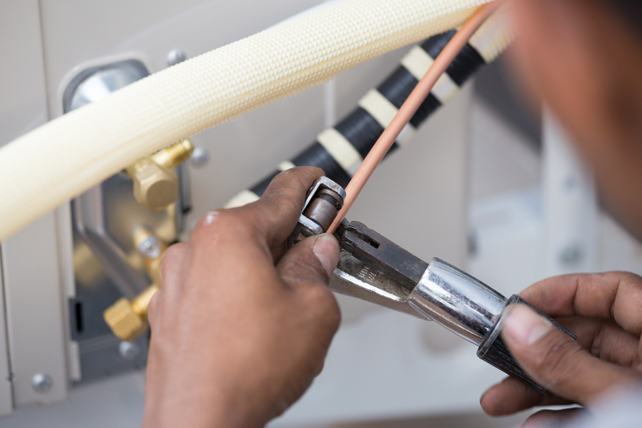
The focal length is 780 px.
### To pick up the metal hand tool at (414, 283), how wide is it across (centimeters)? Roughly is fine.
3 cm

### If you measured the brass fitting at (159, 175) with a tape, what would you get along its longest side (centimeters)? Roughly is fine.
4 cm

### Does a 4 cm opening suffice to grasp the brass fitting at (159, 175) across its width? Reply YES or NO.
YES

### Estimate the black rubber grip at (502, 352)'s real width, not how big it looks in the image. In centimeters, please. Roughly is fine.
3 cm

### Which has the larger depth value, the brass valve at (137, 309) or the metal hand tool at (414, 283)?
The brass valve

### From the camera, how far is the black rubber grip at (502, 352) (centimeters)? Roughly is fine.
37 cm

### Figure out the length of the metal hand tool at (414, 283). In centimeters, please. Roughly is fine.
14 cm

